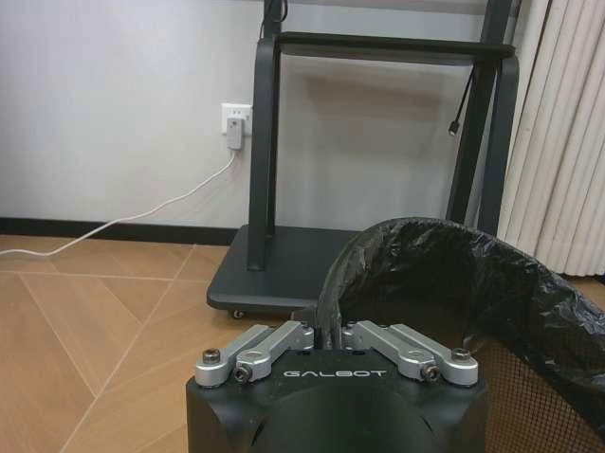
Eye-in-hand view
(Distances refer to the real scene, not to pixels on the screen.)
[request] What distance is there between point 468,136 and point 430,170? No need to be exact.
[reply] Around 18 cm, point to point.
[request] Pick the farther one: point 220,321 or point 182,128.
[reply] Point 182,128, by depth.
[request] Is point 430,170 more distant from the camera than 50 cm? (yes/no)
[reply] yes
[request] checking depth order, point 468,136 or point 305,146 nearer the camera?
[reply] The closer one is point 468,136.
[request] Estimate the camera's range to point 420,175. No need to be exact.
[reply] 113 cm, roughly.
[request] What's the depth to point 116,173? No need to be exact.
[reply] 112 cm.
